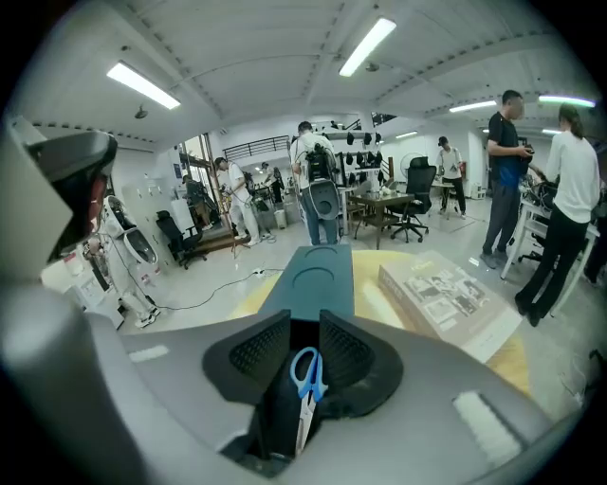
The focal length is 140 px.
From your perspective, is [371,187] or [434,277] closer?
[434,277]

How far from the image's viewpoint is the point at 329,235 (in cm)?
172.1

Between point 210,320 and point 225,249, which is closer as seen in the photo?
point 210,320

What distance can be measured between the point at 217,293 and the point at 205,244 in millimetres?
1908

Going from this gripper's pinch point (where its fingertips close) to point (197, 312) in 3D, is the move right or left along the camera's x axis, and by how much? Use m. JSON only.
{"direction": "left", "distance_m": 1.122}

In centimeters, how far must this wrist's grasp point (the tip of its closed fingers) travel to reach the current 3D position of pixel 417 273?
28.8

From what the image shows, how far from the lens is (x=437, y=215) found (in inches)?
88.84

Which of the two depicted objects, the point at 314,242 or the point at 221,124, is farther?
the point at 221,124

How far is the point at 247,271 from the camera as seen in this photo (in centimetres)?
178.2

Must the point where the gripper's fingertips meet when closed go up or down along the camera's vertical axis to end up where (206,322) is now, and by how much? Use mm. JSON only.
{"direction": "down", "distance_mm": 723}

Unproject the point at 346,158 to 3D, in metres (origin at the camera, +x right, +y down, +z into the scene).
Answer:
(0.839, -1.643, 2.604)

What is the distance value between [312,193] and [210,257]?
7.496 feet

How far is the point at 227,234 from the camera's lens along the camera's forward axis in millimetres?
3017

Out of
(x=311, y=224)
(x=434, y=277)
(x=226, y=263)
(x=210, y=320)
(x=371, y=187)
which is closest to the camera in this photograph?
(x=434, y=277)

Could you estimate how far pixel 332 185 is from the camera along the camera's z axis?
4.880 feet

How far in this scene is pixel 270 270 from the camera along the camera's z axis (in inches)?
67.48

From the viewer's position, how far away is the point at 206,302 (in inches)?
51.89

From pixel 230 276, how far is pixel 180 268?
4.792 feet

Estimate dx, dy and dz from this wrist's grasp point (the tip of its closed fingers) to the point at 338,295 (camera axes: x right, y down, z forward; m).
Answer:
(0.059, 0.035, 0.108)

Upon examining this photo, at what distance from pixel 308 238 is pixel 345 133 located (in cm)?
223.0

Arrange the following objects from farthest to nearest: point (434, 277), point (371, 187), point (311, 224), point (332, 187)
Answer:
point (371, 187) → point (311, 224) → point (332, 187) → point (434, 277)

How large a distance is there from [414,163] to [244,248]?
10.231 feet

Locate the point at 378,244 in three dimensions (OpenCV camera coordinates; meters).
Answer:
(0.858, 0.061, 1.553)

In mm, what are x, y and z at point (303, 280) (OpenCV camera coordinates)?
(-2, 78, 262)

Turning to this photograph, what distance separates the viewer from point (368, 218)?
1.824 meters

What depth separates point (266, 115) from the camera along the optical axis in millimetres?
2515

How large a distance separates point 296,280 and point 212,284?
1.866 meters
